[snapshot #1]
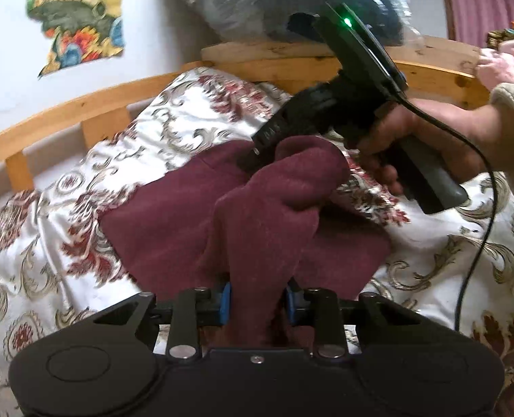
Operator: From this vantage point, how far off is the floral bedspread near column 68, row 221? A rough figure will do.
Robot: 11 inches.
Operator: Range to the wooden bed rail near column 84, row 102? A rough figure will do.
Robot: 16 inches.
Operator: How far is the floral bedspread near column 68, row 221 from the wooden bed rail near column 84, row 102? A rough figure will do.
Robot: 11 inches.
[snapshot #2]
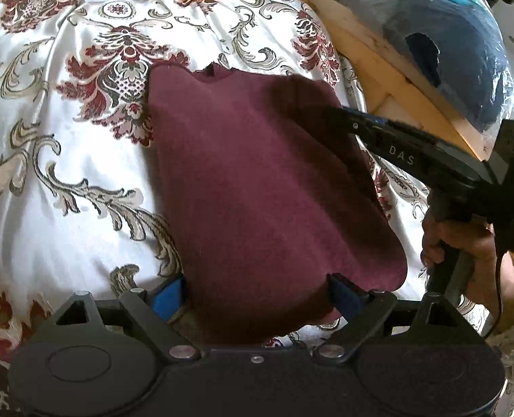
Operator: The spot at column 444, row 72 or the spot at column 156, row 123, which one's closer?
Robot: The spot at column 156, row 123.
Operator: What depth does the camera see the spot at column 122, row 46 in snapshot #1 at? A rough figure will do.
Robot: 19 inches.
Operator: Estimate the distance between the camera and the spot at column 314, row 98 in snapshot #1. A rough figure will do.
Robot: 6 inches.
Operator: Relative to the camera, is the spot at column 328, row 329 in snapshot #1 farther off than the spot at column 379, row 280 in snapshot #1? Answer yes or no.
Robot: No.
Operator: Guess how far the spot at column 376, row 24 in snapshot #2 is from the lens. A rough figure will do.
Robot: 15 inches.
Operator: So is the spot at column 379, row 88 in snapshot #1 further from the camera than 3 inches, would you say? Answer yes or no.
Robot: Yes.
